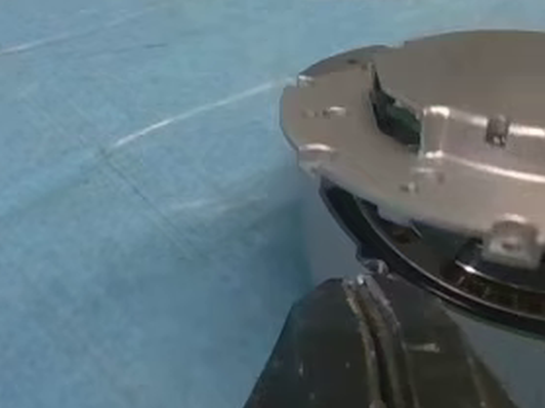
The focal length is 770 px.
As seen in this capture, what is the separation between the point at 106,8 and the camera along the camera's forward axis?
0.265 meters

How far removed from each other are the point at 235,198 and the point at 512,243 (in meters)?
0.098

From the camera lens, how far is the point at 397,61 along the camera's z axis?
0.148m

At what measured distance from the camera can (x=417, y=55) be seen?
0.494 feet

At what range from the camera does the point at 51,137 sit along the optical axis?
21.2 cm

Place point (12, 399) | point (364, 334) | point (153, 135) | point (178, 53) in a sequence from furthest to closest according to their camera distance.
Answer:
1. point (178, 53)
2. point (153, 135)
3. point (12, 399)
4. point (364, 334)

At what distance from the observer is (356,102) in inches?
5.71

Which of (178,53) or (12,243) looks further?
(178,53)

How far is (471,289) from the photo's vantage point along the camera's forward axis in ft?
0.429

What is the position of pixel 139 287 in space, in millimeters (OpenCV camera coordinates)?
(-30, 19, 174)

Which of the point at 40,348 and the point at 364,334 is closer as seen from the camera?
the point at 364,334

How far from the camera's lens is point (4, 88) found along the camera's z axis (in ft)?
0.748

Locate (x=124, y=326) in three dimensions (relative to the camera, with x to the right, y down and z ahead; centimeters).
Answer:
(-3.2, 2.7, 16.6)

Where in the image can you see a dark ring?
(489, 274)

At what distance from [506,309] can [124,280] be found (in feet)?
0.284

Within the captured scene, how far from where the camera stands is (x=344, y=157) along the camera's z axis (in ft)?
0.425

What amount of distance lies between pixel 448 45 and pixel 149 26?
0.429ft

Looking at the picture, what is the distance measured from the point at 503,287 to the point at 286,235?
0.069 meters
